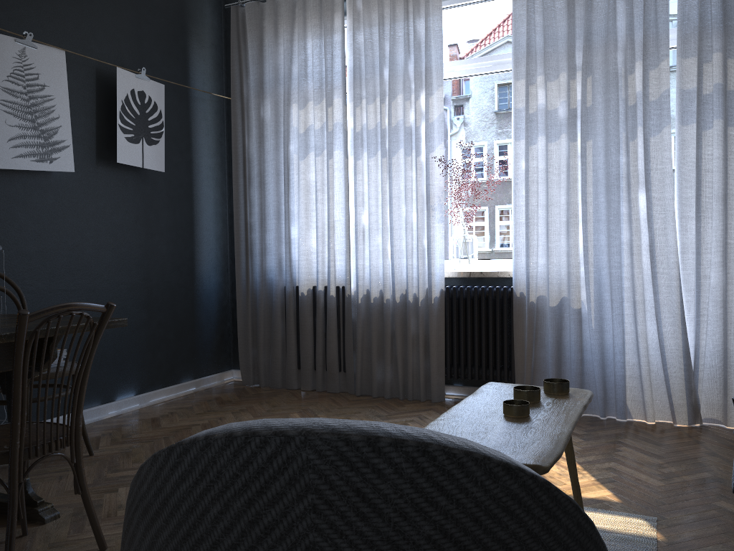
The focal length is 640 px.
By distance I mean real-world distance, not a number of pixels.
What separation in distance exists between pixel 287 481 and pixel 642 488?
246 centimetres

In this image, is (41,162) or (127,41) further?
(127,41)

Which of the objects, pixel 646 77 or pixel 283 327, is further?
pixel 283 327

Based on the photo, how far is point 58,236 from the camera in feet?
11.6

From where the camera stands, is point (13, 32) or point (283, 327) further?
point (283, 327)

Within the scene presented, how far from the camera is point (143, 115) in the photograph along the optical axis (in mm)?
3977

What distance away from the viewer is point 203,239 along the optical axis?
15.3 ft

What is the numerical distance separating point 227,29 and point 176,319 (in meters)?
2.25

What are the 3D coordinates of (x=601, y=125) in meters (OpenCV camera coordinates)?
(1.33, -0.91, 3.61)

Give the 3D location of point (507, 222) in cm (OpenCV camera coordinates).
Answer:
(94, -42, 424)

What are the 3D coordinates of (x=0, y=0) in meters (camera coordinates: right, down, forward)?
(-1.86, -1.45, 3.23)

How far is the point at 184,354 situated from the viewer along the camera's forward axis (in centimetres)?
449

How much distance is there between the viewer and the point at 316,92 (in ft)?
14.3

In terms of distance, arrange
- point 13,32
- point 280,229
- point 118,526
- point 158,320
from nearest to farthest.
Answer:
point 118,526, point 13,32, point 158,320, point 280,229

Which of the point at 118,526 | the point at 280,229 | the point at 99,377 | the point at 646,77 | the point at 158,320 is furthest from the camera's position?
the point at 280,229

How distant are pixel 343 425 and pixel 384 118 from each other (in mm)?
3838

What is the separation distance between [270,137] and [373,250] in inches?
45.0

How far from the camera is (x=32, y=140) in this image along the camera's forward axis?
329 centimetres

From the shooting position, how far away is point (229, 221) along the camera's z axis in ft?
16.2

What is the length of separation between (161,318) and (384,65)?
223 cm

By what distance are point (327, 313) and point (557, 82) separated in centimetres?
205

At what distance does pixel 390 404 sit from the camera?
403cm

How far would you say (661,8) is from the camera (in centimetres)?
346
